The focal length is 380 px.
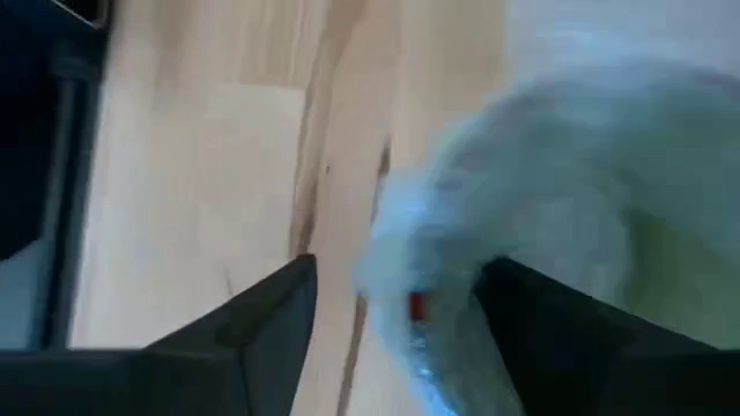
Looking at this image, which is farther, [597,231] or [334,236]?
[334,236]

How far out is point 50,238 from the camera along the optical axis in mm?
167

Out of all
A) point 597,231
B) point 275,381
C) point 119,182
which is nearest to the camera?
point 275,381

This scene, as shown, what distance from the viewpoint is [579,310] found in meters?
0.071

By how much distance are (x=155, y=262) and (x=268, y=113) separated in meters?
0.084

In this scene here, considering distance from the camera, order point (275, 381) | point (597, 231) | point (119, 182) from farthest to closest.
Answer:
point (119, 182), point (597, 231), point (275, 381)

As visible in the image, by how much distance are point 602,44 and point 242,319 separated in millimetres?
197

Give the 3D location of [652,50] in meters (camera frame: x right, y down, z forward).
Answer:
(0.134, -0.075, 0.175)

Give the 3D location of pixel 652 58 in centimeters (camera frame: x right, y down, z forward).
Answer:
(13.4, -7.1, 17.5)

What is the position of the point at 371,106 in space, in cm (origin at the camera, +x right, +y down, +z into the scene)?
(0.1, -4.7, 17.2)

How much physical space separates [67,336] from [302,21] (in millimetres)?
178

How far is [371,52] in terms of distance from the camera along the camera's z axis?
173mm

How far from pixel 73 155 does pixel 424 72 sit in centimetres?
16.5

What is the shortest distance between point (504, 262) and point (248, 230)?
0.377 ft

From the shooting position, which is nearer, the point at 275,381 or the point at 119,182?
the point at 275,381

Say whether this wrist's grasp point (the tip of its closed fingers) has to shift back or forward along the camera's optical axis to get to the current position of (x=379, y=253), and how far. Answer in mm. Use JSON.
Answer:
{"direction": "forward", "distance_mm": 61}

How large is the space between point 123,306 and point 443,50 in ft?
0.613

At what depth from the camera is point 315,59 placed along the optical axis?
0.566 ft

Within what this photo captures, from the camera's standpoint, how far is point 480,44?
17.4 centimetres

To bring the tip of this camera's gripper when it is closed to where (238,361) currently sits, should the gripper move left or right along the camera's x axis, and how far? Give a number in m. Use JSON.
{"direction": "left", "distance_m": 0.030}

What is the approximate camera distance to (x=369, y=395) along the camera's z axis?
168mm

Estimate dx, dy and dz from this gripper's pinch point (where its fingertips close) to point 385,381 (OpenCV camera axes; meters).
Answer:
(-0.003, 0.059, 0.059)

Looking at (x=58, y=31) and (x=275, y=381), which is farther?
(x=58, y=31)

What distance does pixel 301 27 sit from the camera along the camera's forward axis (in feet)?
0.568

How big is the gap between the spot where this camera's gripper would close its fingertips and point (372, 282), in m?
0.063

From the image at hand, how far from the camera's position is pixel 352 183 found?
17.1 cm

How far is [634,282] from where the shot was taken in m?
0.135
